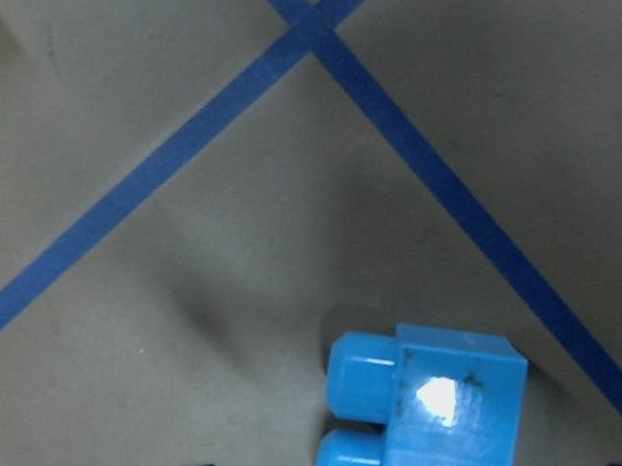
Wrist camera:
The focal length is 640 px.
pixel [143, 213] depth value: 21.7 centimeters
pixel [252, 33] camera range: 21.1 centimeters
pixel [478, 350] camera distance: 18.3 centimeters
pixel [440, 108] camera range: 20.6 centimeters
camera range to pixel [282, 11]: 20.9 centimeters
